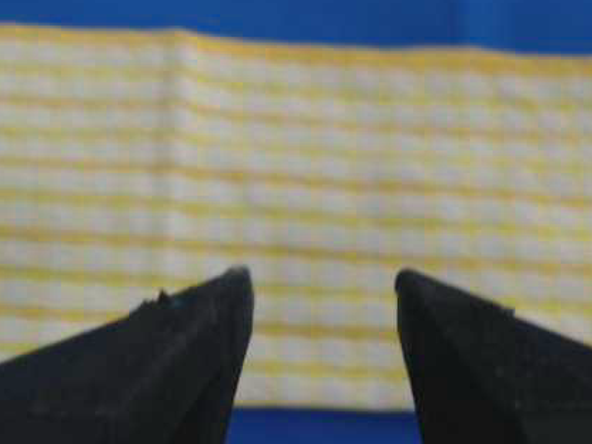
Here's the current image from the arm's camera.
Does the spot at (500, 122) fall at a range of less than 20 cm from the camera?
no
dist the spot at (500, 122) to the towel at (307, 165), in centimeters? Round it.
around 7 cm
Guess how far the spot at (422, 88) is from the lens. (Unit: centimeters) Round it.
around 33 cm
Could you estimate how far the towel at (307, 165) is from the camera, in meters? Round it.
around 0.32 m
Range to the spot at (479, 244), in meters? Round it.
around 0.31 m
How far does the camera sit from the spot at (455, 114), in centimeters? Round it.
around 33 cm
